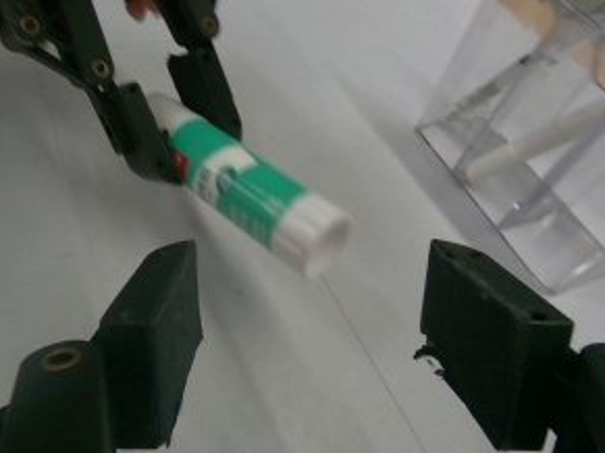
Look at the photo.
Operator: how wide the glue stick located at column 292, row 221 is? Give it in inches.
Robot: Approx. 0.9 inches.
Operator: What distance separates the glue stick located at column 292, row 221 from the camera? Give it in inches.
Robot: Approx. 5.9 inches.
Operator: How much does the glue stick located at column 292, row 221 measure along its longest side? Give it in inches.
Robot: Approx. 2.8 inches.
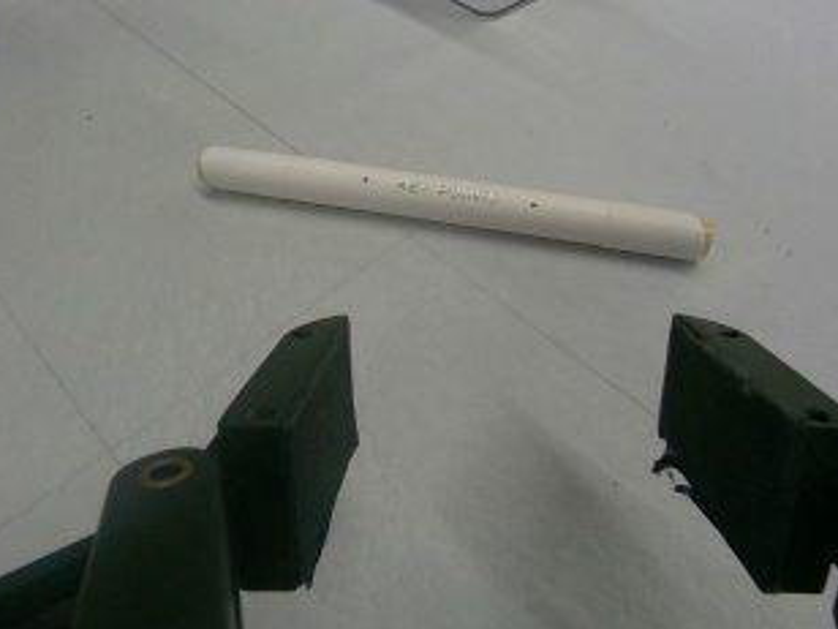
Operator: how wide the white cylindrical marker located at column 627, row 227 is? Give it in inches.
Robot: Approx. 0.5 inches.
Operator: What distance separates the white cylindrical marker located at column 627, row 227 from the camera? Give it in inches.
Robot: Approx. 6.2 inches.
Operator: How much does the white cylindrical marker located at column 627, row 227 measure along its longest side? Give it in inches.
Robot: Approx. 5.7 inches.
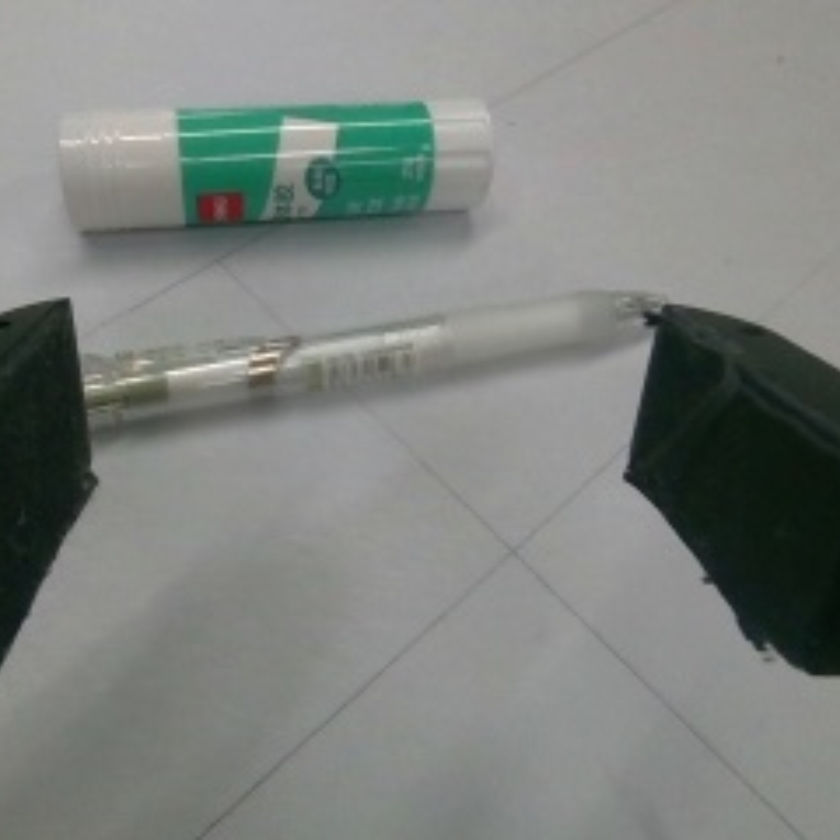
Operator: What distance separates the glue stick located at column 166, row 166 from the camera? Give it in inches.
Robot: Approx. 6.5 inches.
